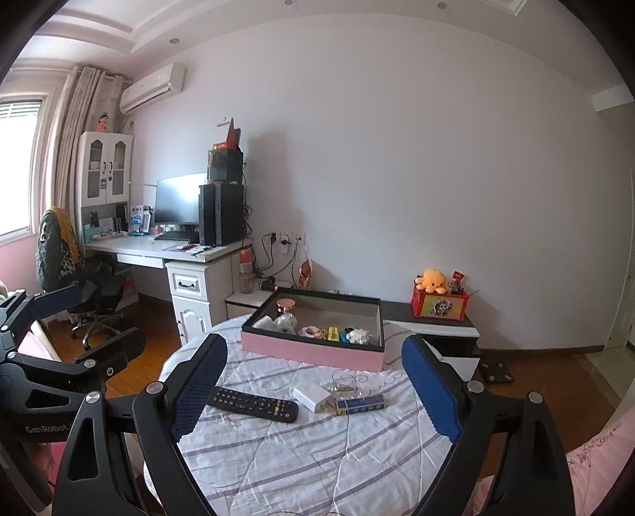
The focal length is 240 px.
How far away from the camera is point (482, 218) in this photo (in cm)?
125.4

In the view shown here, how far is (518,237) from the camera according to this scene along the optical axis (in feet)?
3.960

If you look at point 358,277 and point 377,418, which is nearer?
point 377,418

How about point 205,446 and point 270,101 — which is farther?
point 270,101

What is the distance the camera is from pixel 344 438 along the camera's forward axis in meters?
0.275

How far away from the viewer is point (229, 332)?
1.716ft

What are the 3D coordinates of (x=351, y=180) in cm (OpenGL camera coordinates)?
(23.7, 54.9, -139.3)

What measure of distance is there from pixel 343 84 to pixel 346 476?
179.0 cm

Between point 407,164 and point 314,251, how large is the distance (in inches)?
31.79

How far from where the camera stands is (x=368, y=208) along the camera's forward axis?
1.412 metres

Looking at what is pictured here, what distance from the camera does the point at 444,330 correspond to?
114.2 cm

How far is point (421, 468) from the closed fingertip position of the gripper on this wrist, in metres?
0.266

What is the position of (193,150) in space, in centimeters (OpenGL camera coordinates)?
(-92.9, 94.5, -157.5)

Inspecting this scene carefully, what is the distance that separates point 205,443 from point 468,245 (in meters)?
1.609

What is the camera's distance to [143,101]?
144.8cm

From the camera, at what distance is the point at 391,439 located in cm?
26.6

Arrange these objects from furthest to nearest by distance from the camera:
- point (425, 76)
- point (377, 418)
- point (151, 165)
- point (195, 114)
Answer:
1. point (151, 165)
2. point (195, 114)
3. point (425, 76)
4. point (377, 418)

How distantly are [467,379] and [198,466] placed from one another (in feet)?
4.833

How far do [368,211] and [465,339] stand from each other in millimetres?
930

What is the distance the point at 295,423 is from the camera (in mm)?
301

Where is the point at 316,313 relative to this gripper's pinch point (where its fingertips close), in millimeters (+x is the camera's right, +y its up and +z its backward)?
(9, -73, -511)

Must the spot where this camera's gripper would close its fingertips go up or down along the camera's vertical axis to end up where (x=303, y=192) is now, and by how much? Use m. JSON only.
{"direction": "up", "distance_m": 0.531}

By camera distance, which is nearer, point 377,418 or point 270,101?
point 377,418

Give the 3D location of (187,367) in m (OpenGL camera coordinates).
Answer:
(-0.049, -0.038, -0.083)

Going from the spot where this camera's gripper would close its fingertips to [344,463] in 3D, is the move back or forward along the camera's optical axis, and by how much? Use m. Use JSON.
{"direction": "forward", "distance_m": 0.104}

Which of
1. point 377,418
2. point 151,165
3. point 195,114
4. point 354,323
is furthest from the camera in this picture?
point 151,165

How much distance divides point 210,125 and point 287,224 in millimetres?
1007
